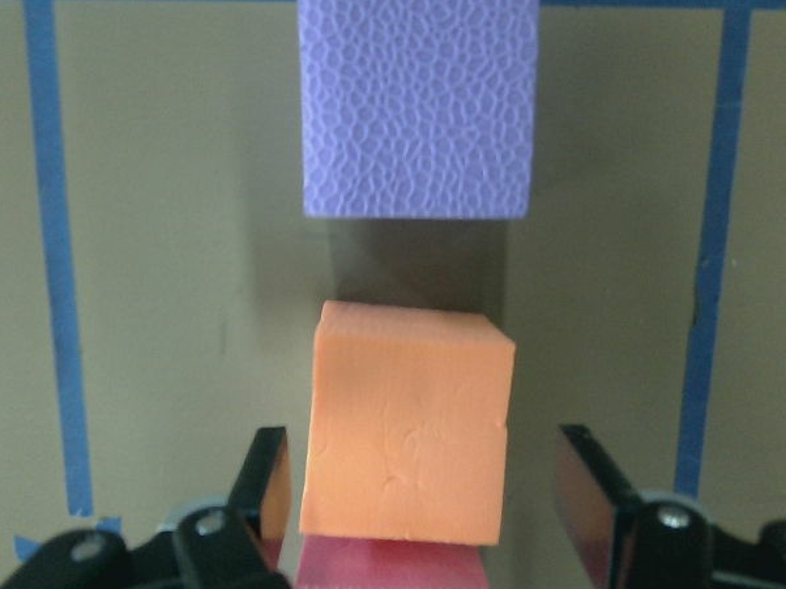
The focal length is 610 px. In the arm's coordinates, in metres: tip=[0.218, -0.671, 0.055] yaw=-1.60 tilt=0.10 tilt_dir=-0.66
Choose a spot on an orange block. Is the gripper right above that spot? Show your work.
Orange block: pixel (406, 425)
Where the gripper would land: (414, 422)
Offset right in the picture ≈ -0.002 m
Offset up in the picture ≈ -0.001 m
Picture right, in the arm's axes = (cos(yaw), sin(yaw)) = (cos(-1.60), sin(-1.60)) = (-0.029, -1.000)
Picture up, in the arm's axes = (-sin(yaw), cos(yaw)) = (1.000, -0.029)
Move = offset right × picture right + offset up × picture up = -0.002 × (-0.029, -1.000) + (-0.001) × (1.000, -0.029) = (-0.001, 0.002) m
Target = tip + move = (0.218, -0.671) + (-0.001, 0.002) = (0.217, -0.669) m
Length of the move = √((-0.001)² + 0.002²) = 0.002 m
Lined up (within 0.02 m)? 0.002 < 0.02, so yes
